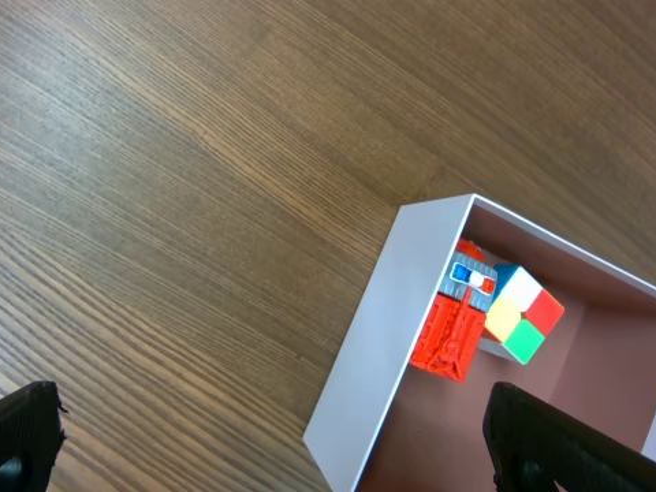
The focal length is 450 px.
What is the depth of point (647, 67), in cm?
37.9
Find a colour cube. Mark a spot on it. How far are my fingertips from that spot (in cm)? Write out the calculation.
Where the fingertips would meet: at (270, 404), depth ≈ 9.5 cm
Colour cube: at (525, 312), depth ≈ 30.4 cm
Forward = object depth - fingertip depth = 30.4 - 9.5 = 20.9 cm
Right of the fingertips ≈ 17.3 cm
Down from the fingertips ≈ 1.1 cm
Total distance = √(forward² + right² + down²) = √(20.9² + 17.3² + 1.1²) = 27.2 cm
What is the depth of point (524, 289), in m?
0.302
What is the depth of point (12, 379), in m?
0.292
